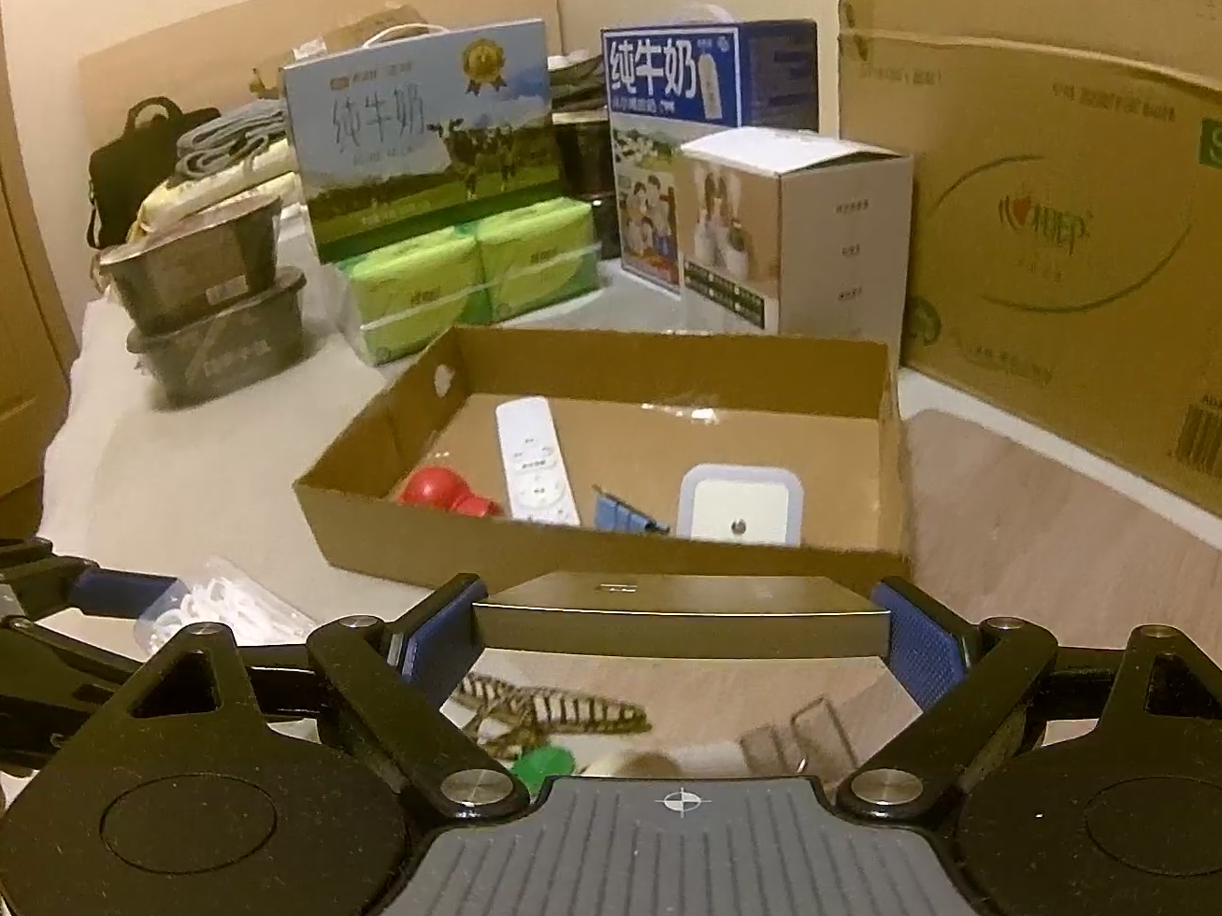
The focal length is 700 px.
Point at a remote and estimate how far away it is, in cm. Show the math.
Position in the image: (539, 494)
Opposite edges: (505, 473), (561, 458)
Apparent size = √((561 - 505)² + (473 - 458)²) = 58 px
Real size ≈ 3.8 cm
Depth = focal length × real size / apparent size = 700 × 3.8 / 58 = 45.9 cm
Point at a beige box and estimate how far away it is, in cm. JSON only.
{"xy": [794, 224], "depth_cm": 43.9}
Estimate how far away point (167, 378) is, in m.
0.56
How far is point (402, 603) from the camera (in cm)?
36.4
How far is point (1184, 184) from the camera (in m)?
0.32
